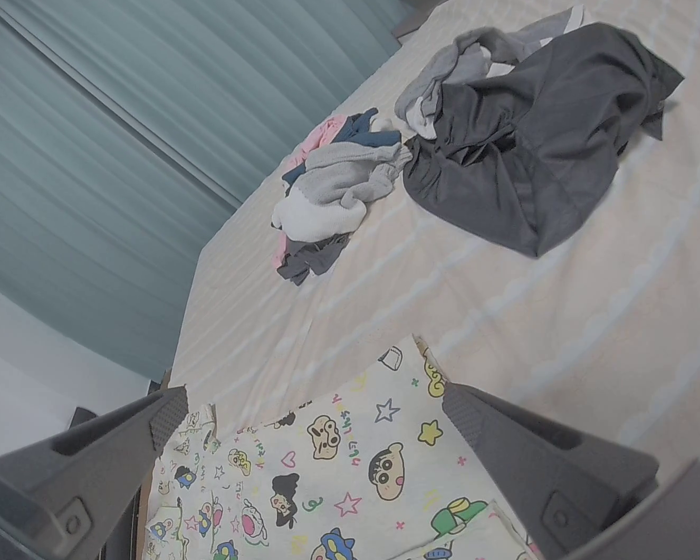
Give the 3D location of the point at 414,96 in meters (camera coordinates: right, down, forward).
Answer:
(0.127, -0.326, 0.430)

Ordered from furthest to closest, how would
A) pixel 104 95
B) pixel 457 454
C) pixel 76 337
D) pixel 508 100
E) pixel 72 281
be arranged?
pixel 76 337
pixel 72 281
pixel 104 95
pixel 508 100
pixel 457 454

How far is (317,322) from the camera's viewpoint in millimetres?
400

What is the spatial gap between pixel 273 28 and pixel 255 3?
0.527 ft

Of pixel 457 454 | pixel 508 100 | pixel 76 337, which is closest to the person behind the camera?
pixel 457 454

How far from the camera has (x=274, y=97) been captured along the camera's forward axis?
3.879 feet

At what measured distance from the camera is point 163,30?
0.79 metres

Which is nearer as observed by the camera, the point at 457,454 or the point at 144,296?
the point at 457,454

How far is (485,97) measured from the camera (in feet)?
1.06

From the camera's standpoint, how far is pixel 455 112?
14.28 inches

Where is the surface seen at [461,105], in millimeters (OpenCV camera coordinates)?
(175, -253, 351)

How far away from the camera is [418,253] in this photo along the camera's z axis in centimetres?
34.8

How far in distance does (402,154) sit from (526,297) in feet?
1.08

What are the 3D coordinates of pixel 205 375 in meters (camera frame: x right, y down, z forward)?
(-0.312, 0.218, 0.541)

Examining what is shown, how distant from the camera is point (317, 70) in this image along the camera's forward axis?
1183 millimetres

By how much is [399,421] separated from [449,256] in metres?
0.19

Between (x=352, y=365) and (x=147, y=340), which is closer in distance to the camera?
(x=352, y=365)

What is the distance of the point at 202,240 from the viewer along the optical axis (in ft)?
4.80

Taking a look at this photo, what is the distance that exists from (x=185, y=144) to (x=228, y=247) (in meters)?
0.70

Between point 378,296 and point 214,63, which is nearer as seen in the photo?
point 378,296

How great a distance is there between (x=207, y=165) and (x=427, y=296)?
1.39 m

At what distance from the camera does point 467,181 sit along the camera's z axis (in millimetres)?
337

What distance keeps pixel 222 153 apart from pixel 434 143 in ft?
4.02
